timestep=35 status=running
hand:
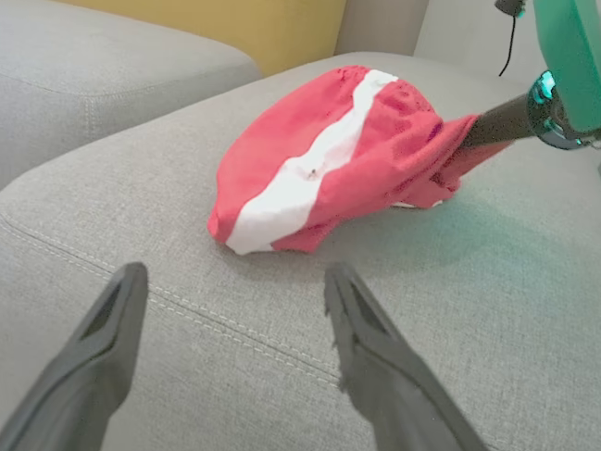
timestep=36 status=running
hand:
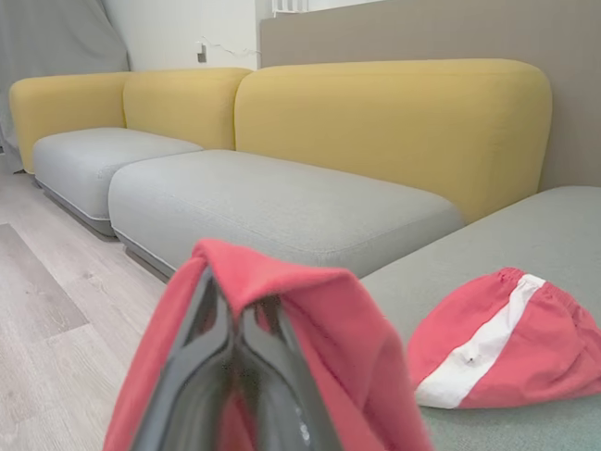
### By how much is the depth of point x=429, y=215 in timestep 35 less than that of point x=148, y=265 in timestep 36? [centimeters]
124.1 centimetres

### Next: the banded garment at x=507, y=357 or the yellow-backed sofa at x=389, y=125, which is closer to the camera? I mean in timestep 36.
the banded garment

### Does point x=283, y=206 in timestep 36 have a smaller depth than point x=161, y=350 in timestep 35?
no

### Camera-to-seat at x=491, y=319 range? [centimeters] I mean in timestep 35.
around 30.1 centimetres

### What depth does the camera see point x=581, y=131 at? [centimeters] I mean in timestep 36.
around 128.9 centimetres

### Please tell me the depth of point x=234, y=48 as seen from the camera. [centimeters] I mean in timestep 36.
around 234.0 centimetres

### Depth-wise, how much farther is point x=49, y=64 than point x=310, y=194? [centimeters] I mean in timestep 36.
around 190.4 centimetres

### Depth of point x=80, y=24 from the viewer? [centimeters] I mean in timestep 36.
around 311.1 centimetres

